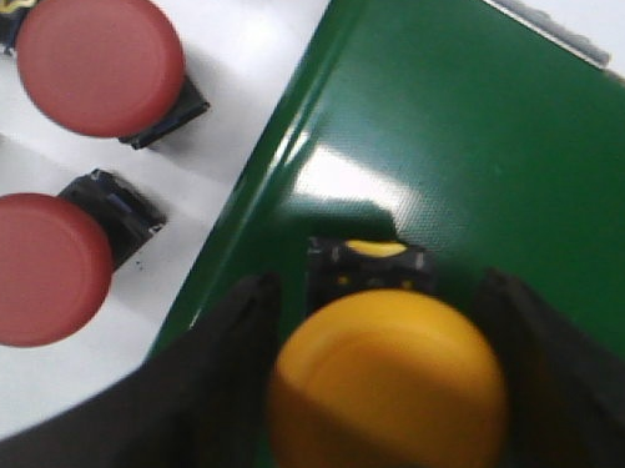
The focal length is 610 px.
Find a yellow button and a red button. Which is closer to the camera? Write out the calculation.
Yellow button: pixel (386, 383), depth ≈ 10.1 cm
Red button: pixel (45, 252), depth ≈ 15.0 cm
Compare the depths: 10.1 < 15.0
Closer: yellow button
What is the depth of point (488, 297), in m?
0.12
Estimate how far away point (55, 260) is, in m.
0.15
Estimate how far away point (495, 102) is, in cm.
17.7
